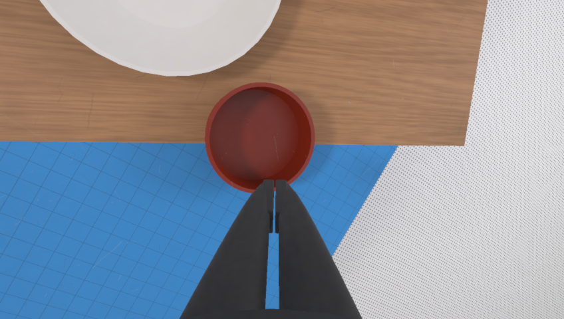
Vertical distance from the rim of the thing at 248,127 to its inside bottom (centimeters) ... 3 cm
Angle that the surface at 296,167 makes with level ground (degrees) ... 88 degrees
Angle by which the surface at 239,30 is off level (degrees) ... 32 degrees
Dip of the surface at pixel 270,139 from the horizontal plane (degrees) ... 0 degrees
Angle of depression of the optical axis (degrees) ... 71 degrees
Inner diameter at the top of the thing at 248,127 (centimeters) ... 8 cm
